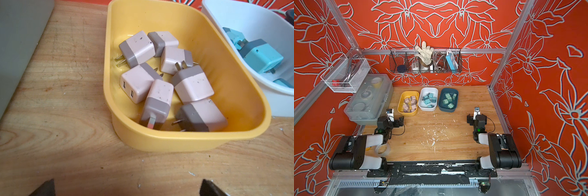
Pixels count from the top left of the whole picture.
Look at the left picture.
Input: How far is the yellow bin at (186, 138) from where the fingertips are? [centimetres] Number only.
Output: 6
